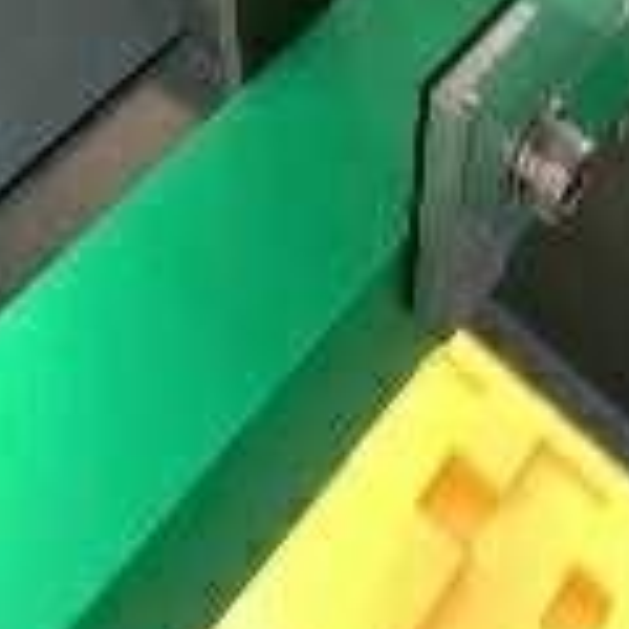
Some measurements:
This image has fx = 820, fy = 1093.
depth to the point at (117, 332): 0.134 meters
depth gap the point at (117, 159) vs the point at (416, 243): 0.426 meters
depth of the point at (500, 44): 0.128 meters
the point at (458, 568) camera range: 0.387 meters
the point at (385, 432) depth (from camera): 0.423 meters
